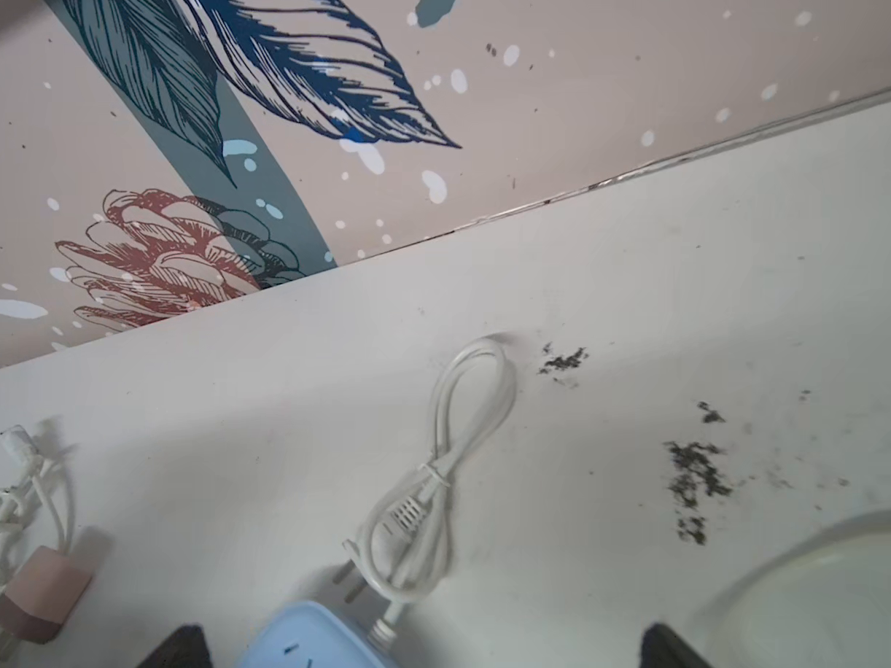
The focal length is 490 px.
From the camera's view, the space between the pink adapter near column 39, row 597 and the plug near column 391, row 537 lies on which side of the plug near column 391, row 537, left or right? left
If a detector's box for the plug near column 391, row 537 landed squarely on the pink adapter near column 39, row 597, is the box displaced to the left or right of where it belongs? left
